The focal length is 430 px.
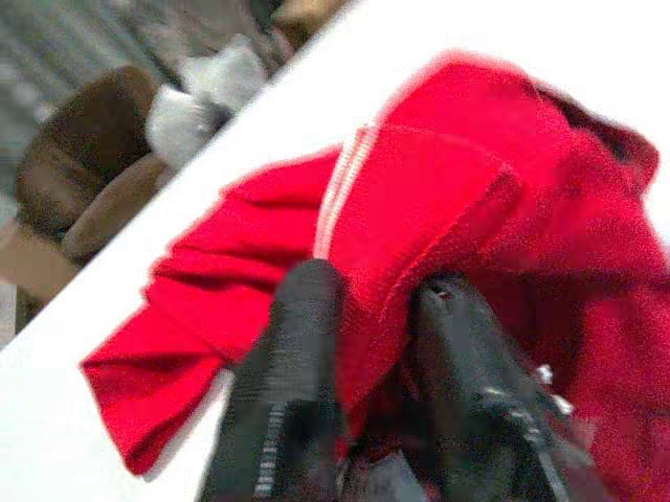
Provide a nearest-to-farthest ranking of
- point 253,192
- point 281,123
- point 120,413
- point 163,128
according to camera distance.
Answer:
point 120,413 → point 253,192 → point 281,123 → point 163,128

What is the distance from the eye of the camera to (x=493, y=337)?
0.071 meters

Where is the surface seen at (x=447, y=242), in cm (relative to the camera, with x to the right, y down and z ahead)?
(2.2, -0.2, 8.7)

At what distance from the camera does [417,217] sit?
90 mm

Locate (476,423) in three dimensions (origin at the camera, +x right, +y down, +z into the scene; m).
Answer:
(0.020, 0.025, 0.062)

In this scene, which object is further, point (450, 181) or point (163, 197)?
point (163, 197)

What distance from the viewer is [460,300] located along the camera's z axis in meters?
0.079

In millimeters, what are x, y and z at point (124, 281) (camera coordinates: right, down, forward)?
(-221, 32, 442)

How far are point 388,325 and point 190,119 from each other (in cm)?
114.6

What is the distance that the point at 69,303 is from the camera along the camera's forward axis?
18.93 inches

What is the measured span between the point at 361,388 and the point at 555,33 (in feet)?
1.084

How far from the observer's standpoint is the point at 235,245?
0.944 feet

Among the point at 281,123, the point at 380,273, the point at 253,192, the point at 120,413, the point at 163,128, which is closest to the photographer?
the point at 380,273

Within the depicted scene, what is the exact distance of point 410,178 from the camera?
96 millimetres

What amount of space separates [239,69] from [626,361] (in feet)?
3.886

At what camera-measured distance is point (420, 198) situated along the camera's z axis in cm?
9.2

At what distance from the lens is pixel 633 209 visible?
0.104 meters

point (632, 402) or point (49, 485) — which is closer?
point (632, 402)

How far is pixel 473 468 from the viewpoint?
0.205ft

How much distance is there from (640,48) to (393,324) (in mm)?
283

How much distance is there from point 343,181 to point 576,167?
2.23 inches

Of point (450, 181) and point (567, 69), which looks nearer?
point (450, 181)

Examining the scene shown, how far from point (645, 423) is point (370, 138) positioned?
0.326 ft
